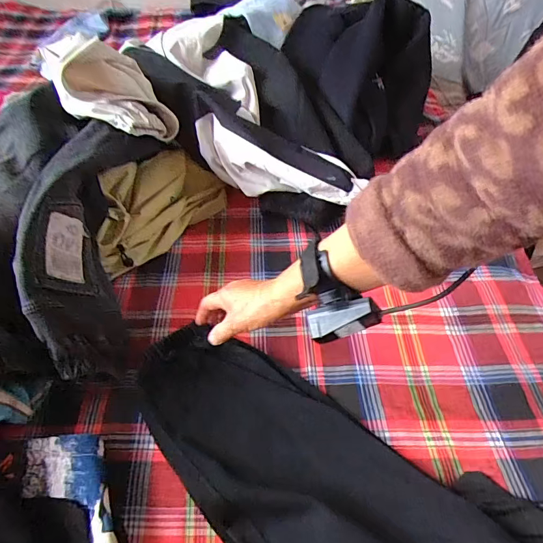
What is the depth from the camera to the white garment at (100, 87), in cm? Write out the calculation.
Edge pixels: (39, 50), (178, 132)
Physical size across the view ~ 25.4 cm
Apparent size = sqrt((178 - 39)**2 + (132 - 50)**2) = 161 px
Focal length ~ 400 px
Distance = focal length * physical size / apparent size = 400 * 25.4 / 161 = 63.1 cm
